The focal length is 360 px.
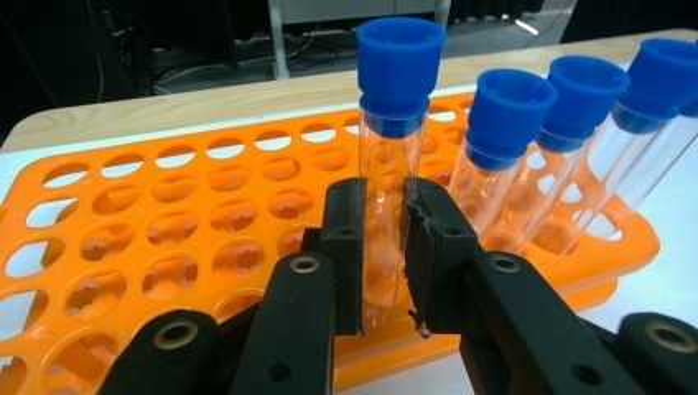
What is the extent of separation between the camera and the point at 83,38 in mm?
1027

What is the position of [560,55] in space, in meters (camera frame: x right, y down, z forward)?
(0.252, -0.169, 0.420)

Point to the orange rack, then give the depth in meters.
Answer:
(157,239), 0.134 meters

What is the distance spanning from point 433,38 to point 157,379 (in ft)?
0.226

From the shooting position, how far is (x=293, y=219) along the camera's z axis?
138 mm

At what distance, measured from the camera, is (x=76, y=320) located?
0.109m

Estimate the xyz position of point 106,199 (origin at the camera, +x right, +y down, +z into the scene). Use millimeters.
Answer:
(-101, 1, 149)

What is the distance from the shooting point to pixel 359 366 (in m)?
0.125

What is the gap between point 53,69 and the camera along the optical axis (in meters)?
1.032

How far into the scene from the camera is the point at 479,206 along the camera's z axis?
9.0 cm

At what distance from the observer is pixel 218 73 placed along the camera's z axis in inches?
65.88

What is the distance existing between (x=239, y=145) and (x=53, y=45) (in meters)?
1.204

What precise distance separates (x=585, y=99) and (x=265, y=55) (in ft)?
6.368

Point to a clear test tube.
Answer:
(389, 176)

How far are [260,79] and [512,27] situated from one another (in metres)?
1.552

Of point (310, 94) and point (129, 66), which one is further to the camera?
point (129, 66)

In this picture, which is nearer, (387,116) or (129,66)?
(387,116)

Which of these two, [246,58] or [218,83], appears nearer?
[218,83]

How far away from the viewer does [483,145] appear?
8.0 centimetres
